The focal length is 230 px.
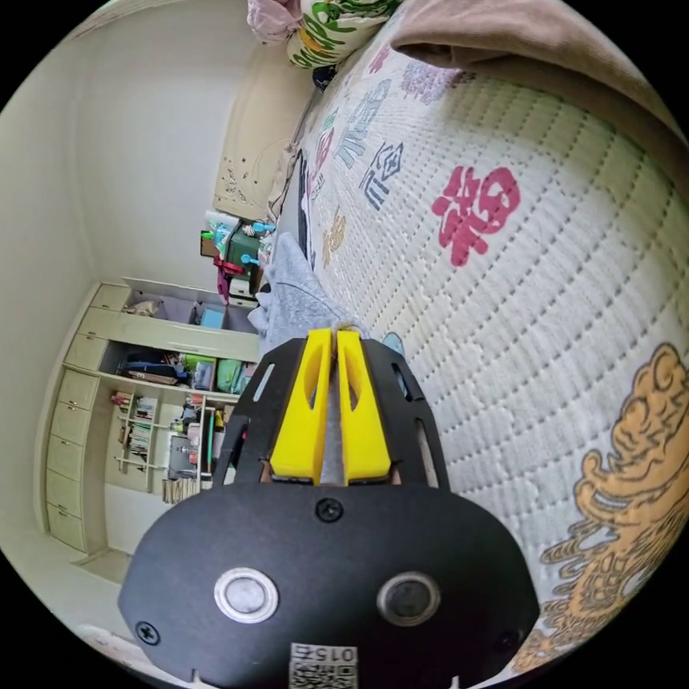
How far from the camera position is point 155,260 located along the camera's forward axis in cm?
200.4

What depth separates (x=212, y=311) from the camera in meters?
2.74

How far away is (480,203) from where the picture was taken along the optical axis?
0.10 m

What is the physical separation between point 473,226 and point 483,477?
13.3 cm

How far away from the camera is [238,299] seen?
2170 millimetres

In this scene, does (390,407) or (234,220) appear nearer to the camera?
(390,407)

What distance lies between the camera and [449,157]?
12.2cm

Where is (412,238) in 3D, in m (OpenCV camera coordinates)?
(0.053, -0.079, 0.157)

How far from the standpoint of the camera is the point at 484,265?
102 mm

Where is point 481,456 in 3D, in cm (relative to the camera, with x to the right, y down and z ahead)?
(6.6, 5.4, 9.1)

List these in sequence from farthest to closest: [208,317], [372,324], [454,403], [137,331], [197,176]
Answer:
[208,317] > [137,331] > [197,176] > [372,324] > [454,403]

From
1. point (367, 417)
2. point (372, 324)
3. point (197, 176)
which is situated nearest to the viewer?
point (367, 417)

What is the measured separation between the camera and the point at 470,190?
0.11 m

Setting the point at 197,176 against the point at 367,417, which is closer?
the point at 367,417

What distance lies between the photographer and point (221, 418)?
7.629 ft

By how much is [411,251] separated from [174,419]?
311.8 centimetres

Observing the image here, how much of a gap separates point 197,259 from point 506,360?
9.376 ft

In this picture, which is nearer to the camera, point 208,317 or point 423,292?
point 423,292

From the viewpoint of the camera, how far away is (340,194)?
0.30 m

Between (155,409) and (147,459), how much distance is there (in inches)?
24.21

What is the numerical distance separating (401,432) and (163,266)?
3.13m

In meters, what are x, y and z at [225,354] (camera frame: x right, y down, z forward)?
(-1.397, 0.126, 2.445)

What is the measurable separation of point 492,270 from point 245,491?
0.13 metres
